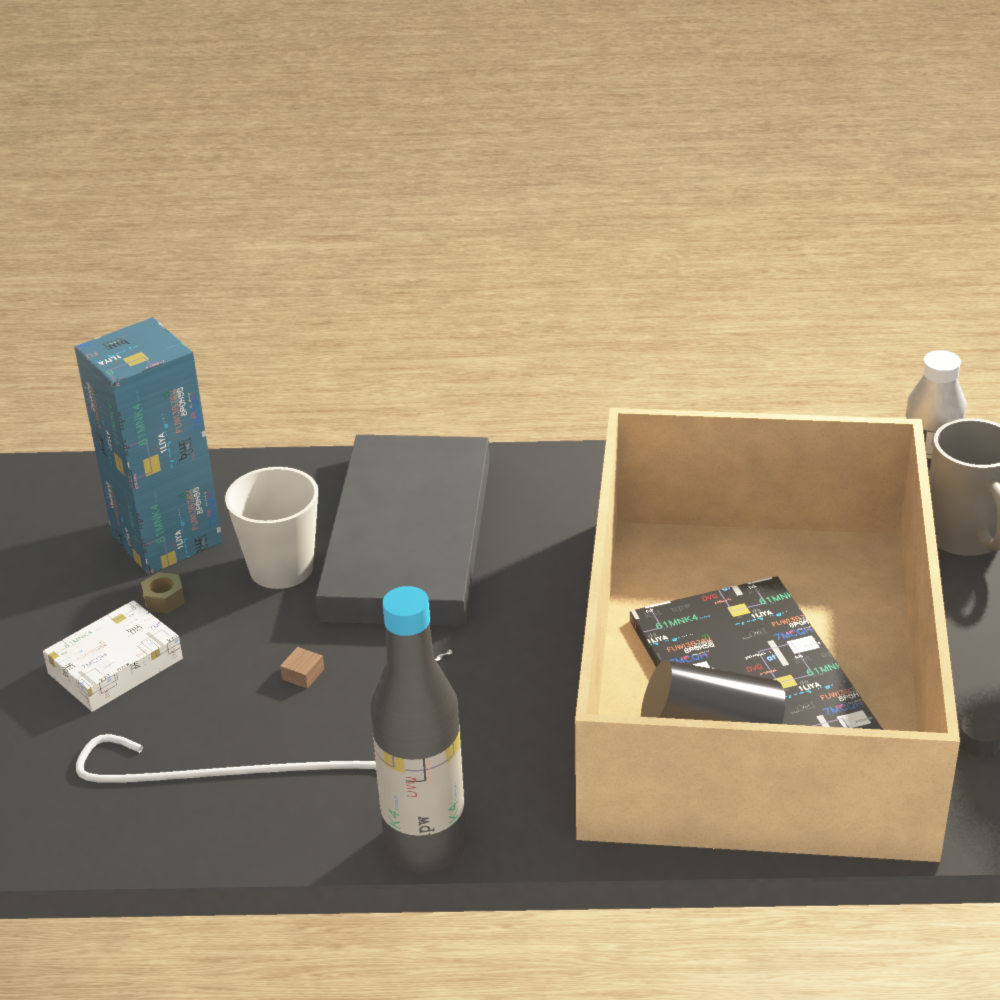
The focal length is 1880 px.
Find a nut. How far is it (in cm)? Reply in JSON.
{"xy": [163, 592], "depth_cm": 160.3}
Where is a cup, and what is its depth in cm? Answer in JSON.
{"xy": [275, 541], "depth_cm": 156.2}
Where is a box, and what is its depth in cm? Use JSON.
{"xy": [405, 527], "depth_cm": 161.9}
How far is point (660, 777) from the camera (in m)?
1.318
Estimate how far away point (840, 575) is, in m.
1.589
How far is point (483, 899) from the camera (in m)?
1.344
